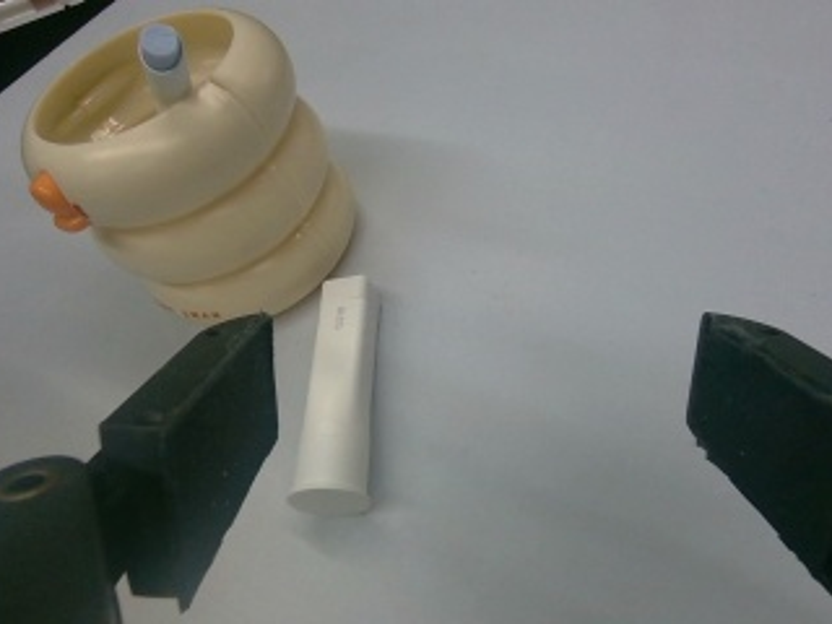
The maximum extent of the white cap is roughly 3 inches.
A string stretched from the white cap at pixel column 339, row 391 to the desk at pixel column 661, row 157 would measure 7 inches.
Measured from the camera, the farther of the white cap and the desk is the desk.
